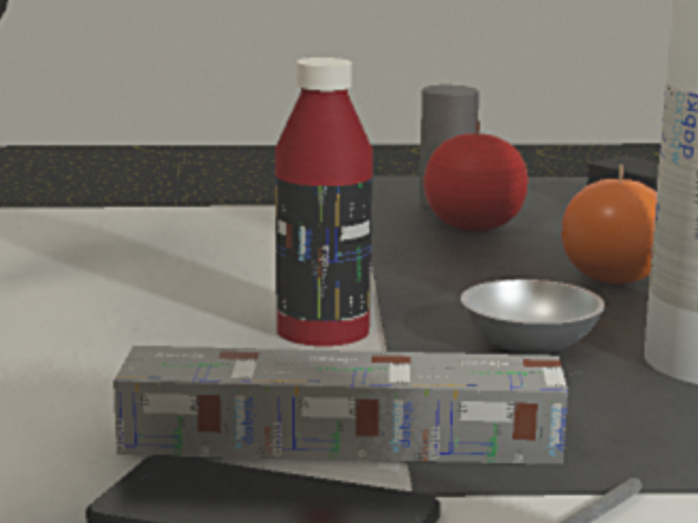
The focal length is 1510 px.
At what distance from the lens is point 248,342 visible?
86.5 cm

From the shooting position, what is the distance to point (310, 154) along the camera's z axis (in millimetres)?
830

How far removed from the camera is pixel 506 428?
0.693 meters

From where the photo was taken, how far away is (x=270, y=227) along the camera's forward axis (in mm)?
1106

